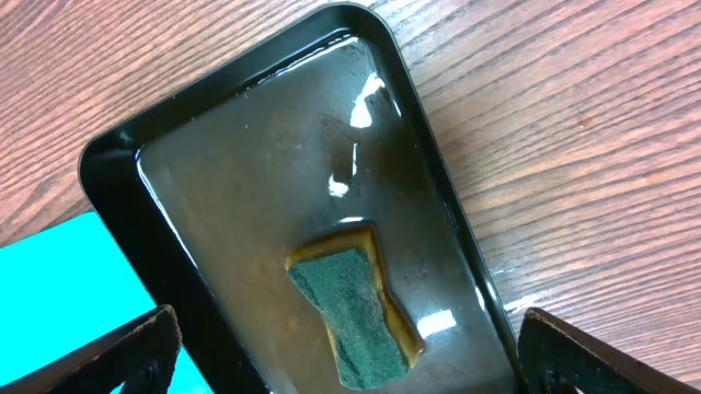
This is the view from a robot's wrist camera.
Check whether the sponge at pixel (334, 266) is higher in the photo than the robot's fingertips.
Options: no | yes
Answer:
yes
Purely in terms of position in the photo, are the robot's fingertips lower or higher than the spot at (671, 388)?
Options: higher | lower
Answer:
higher
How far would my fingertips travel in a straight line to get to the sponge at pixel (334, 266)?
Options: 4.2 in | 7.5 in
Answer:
4.2 in
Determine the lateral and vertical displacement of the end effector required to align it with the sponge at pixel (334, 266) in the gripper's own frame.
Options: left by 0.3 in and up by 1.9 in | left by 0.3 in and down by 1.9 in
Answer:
left by 0.3 in and down by 1.9 in
